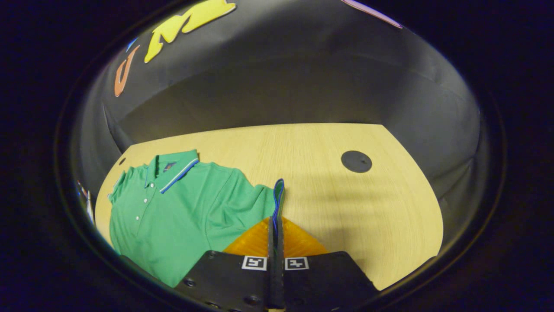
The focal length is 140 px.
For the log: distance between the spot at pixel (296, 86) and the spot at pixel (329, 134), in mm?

132 mm

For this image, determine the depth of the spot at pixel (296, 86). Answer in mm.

235 mm

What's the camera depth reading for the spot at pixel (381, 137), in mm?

248 mm

